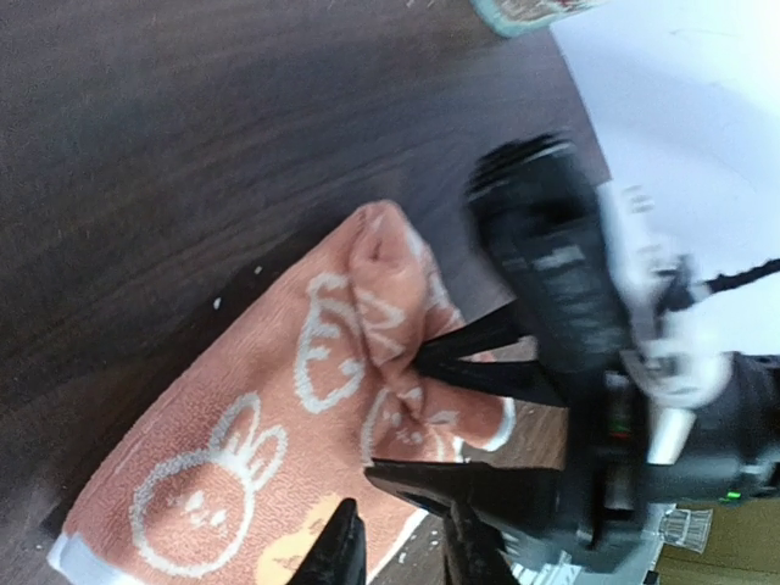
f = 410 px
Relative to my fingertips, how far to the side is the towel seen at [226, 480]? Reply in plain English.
The off-center distance of the towel seen at [226, 480] from the gripper centerline is 5.9 cm to the left.

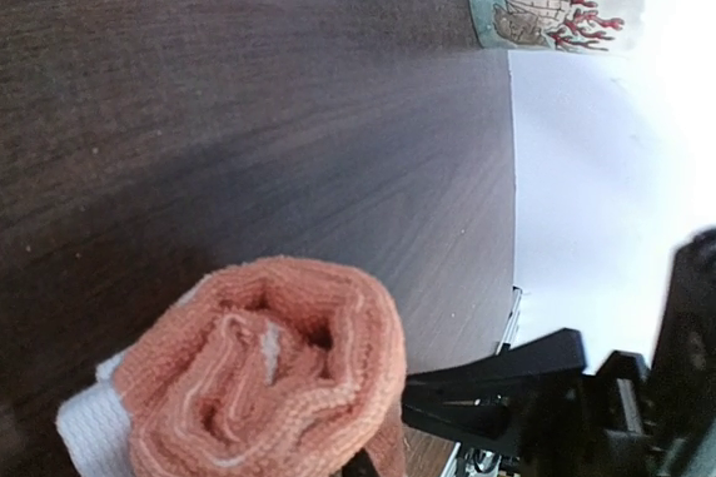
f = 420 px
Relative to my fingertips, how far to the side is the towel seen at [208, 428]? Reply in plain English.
The off-center distance of the towel seen at [208, 428] from the gripper centerline is 2.3 cm to the left.

